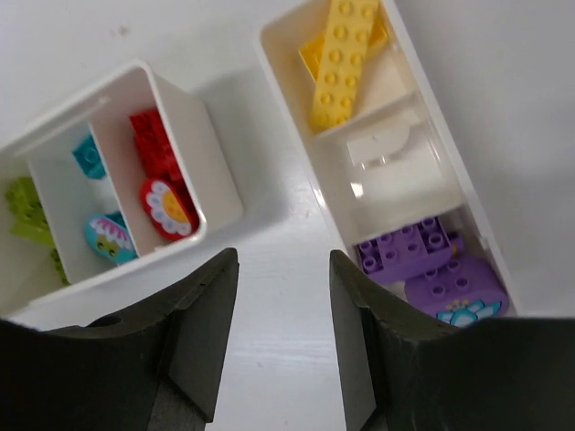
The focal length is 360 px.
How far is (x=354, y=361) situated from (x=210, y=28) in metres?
0.340

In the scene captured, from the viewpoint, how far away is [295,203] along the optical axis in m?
0.328

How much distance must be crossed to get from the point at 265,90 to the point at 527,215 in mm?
241

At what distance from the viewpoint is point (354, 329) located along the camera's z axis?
0.287ft

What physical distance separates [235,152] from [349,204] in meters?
0.119

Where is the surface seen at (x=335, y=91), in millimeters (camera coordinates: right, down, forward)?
(37, -95, 274)

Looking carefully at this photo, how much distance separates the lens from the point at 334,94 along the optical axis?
275 mm

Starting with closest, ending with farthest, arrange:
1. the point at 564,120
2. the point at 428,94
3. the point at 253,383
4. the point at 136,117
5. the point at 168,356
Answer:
the point at 168,356, the point at 428,94, the point at 564,120, the point at 136,117, the point at 253,383

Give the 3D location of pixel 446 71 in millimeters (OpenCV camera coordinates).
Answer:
(125, -114, 277)

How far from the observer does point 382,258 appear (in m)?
0.255

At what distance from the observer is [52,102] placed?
1.342 feet

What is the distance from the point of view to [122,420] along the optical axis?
0.203 ft

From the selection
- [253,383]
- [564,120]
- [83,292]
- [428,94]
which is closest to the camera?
[428,94]

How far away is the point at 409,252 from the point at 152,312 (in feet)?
0.644

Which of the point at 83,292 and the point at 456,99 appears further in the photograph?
the point at 83,292

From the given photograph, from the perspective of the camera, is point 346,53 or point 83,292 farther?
point 83,292

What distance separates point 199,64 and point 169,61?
3.5cm

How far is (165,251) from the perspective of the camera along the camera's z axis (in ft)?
0.872

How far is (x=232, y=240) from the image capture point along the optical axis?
35.2 cm

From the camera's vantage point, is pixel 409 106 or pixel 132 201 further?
pixel 132 201

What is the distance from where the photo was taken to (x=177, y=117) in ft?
0.894

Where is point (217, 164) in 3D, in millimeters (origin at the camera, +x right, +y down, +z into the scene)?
(-62, -45, 318)

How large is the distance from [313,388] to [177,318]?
0.986 ft
